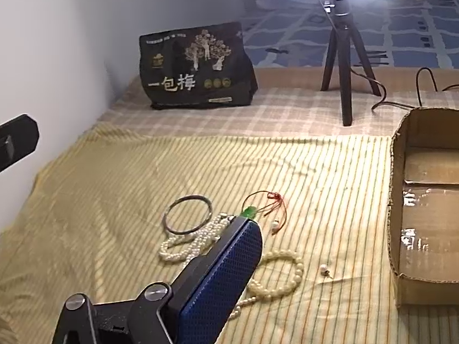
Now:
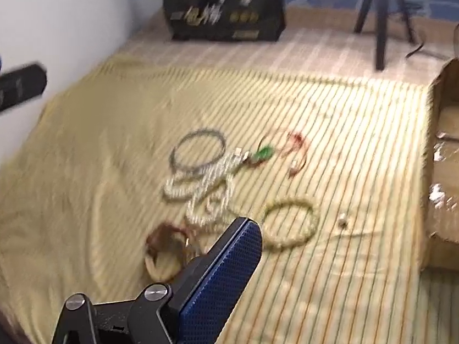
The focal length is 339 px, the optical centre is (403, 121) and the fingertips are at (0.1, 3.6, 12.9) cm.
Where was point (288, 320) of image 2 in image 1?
out of view
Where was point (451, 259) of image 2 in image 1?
[424, 295]
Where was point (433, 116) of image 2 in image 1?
[399, 165]
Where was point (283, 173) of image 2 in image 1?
[266, 231]
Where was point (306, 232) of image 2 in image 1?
[292, 283]
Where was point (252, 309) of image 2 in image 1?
out of view
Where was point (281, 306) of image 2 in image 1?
out of view
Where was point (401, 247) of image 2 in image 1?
[379, 288]
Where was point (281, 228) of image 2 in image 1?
[270, 281]
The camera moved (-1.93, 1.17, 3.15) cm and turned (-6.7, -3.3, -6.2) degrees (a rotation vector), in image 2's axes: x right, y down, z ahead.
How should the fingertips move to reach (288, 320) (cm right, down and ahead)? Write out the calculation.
Same point in image 1: out of view, so can't triangulate
Estimated depth: about 21.9 cm
Right of the camera: about -8.9 cm
Down from the camera: about 15.4 cm
From the fingertips = (right, down, depth) - fingertips = (-8.9, 15.4, 21.9) - (0.1, 3.6, 12.9) = (-9.0, 11.8, 9.0) cm
If I closed now, would that point be between the fingertips? no
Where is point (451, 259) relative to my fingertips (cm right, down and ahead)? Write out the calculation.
Same point in image 1: (424, 295)
Lens distortion: too large to triangulate
Estimated depth: about 23.5 cm
Right of the camera: about 3.5 cm
Down from the camera: about 10.2 cm
From the fingertips = (right, down, depth) - fingertips = (3.5, 10.2, 23.5) - (0.1, 3.6, 12.9) = (3.4, 6.6, 10.6) cm
If I closed now, would that point be between the fingertips? no
